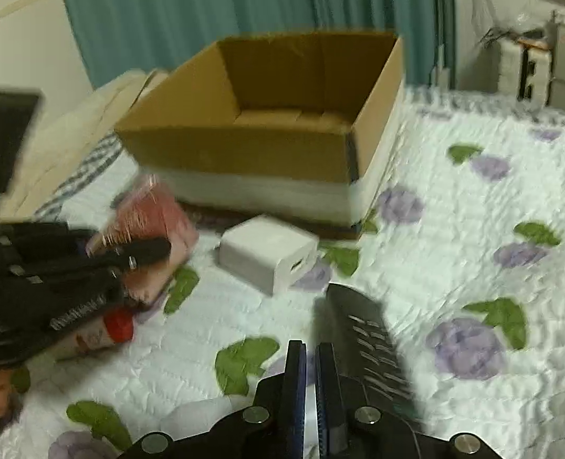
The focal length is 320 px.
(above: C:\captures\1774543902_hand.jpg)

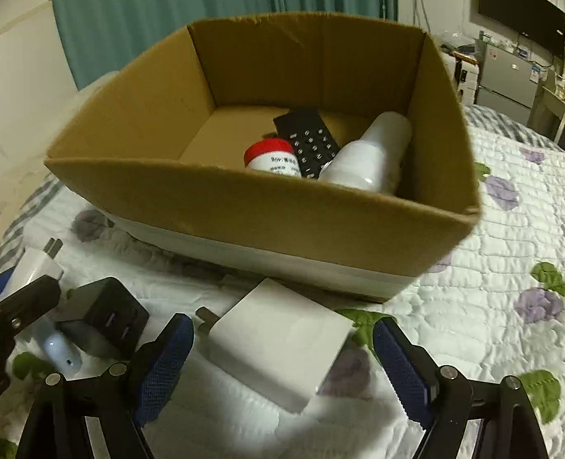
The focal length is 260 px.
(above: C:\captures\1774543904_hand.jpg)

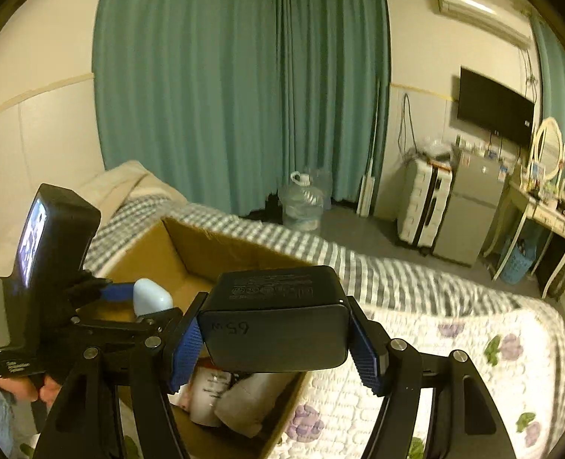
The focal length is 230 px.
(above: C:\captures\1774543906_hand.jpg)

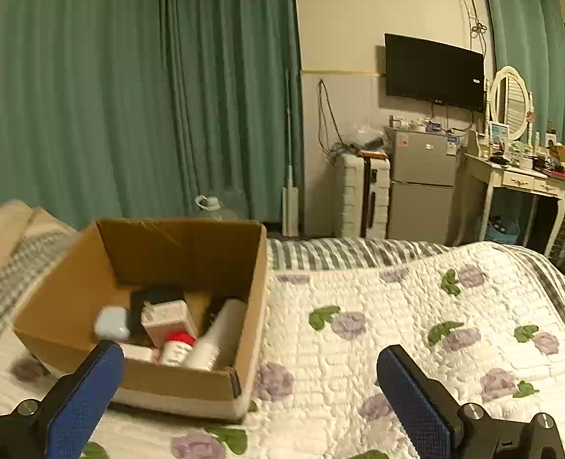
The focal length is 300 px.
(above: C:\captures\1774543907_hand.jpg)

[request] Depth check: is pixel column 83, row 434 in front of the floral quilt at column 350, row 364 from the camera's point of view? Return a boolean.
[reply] True
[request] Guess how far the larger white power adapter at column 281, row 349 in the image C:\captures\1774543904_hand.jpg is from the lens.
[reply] 9.5 cm
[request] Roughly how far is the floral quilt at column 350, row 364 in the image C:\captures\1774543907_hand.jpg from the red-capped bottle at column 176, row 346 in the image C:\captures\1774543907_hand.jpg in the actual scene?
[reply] 18.2 cm
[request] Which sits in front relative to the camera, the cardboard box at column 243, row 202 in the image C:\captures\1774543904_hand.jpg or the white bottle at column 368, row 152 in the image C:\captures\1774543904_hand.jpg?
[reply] The cardboard box
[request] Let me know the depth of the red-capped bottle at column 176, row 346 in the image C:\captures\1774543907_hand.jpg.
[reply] 26.9 cm
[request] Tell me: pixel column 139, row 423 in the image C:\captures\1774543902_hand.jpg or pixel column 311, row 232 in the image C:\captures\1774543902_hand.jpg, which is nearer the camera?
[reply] Pixel column 139, row 423 in the image C:\captures\1774543902_hand.jpg
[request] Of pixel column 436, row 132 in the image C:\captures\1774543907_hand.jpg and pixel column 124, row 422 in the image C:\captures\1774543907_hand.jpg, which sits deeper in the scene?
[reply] Pixel column 436, row 132 in the image C:\captures\1774543907_hand.jpg
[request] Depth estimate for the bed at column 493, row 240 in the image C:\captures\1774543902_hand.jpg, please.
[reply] 22.7 cm
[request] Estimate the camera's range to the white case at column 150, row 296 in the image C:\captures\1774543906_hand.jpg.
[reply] 17.8 cm
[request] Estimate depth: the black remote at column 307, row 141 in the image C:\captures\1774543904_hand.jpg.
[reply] 19.1 cm
